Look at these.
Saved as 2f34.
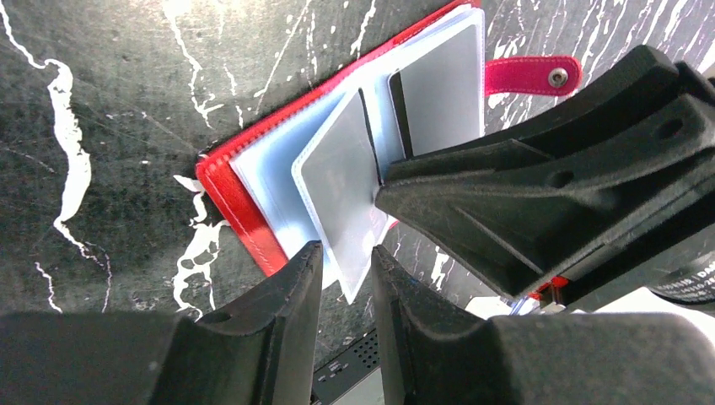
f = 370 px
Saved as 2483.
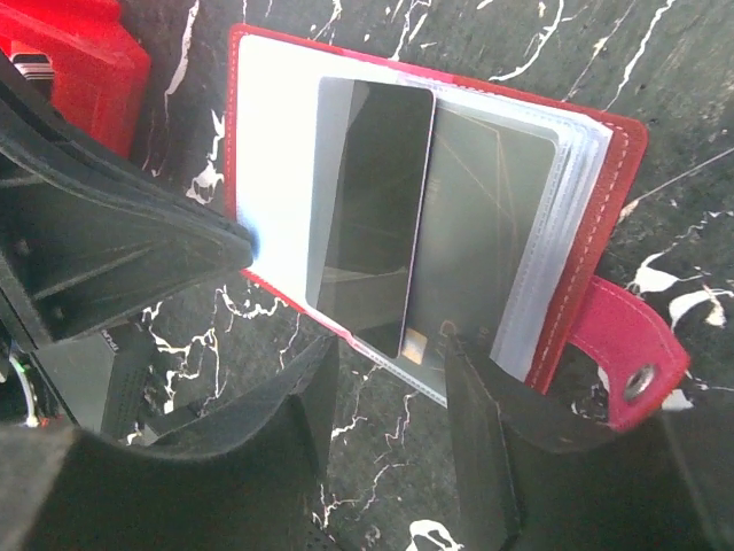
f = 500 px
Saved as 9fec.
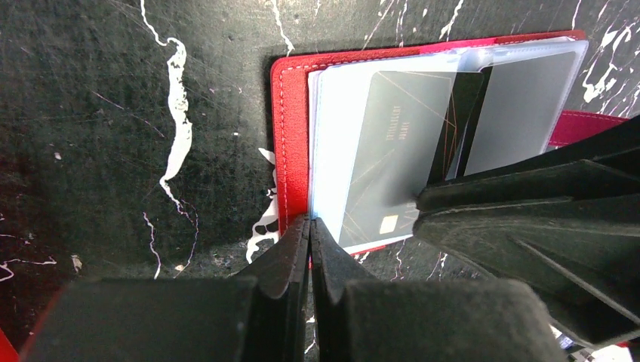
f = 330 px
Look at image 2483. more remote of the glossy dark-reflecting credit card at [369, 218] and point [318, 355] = the glossy dark-reflecting credit card at [369, 218]
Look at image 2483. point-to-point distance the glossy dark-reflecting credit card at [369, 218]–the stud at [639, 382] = 9.6 centimetres
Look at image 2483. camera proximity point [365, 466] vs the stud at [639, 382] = the stud at [639, 382]
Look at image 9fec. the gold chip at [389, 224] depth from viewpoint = 16.4 centimetres
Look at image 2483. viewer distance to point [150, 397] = 33.0 centimetres
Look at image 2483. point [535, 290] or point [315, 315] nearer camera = point [535, 290]
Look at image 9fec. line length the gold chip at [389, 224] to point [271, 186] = 6.5 centimetres
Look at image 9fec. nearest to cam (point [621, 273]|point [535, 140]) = point [621, 273]
